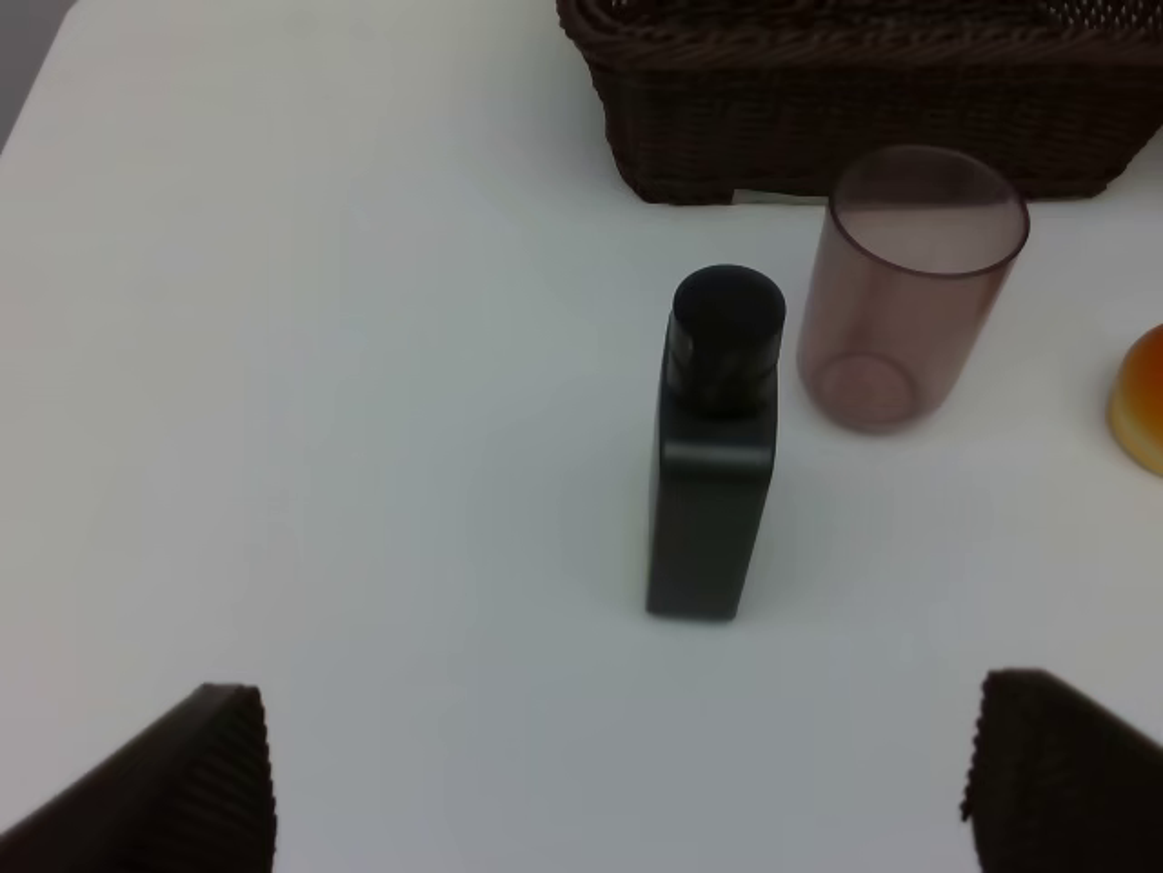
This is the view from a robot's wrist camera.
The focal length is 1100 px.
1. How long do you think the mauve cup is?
10.7 cm
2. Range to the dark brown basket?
44.5 cm
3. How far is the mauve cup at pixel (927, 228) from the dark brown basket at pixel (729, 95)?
10.1 cm
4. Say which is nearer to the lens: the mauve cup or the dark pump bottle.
The dark pump bottle
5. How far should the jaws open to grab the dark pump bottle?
3.4 cm
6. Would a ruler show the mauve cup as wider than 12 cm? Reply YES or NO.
NO
